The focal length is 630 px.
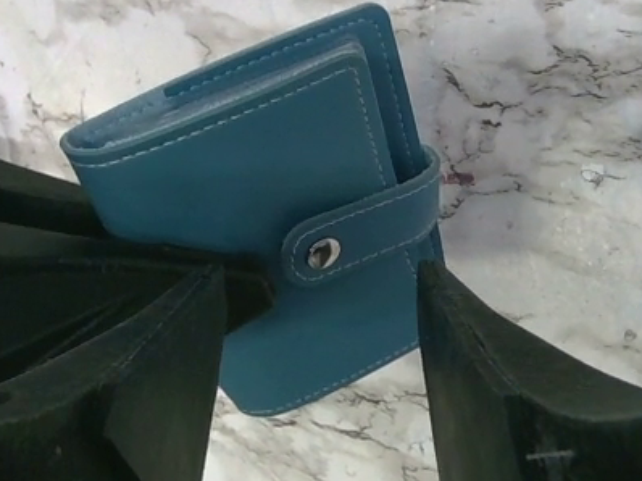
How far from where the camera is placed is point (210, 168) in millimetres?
140

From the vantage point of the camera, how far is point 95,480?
0.077 m

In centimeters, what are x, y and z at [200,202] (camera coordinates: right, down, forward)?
(-2.7, -0.9, 14.5)

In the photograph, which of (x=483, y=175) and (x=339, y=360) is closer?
(x=339, y=360)

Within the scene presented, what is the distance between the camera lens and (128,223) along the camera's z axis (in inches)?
5.72

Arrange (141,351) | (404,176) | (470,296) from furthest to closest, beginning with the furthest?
(404,176) → (470,296) → (141,351)

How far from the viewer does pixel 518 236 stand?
22.4cm

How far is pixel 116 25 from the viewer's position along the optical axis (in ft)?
1.048

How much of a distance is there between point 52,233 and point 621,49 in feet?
0.553

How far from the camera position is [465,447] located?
3.62 inches

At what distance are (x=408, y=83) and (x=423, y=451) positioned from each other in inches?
6.15

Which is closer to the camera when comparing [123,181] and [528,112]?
[123,181]

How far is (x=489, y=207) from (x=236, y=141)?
0.120m

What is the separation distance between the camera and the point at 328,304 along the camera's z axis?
176mm

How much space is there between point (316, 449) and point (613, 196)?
191mm

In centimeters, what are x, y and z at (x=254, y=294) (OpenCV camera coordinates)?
(-1.7, 1.3, 16.2)

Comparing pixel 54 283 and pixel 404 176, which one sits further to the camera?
pixel 404 176

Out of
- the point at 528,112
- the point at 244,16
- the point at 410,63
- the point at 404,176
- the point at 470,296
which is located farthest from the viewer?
the point at 244,16

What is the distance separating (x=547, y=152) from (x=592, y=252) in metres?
0.037

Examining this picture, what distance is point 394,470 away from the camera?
291 mm

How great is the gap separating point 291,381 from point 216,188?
71 mm

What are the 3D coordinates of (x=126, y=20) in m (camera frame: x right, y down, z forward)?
(-0.098, -0.111, 0.314)

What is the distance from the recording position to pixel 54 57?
358 millimetres
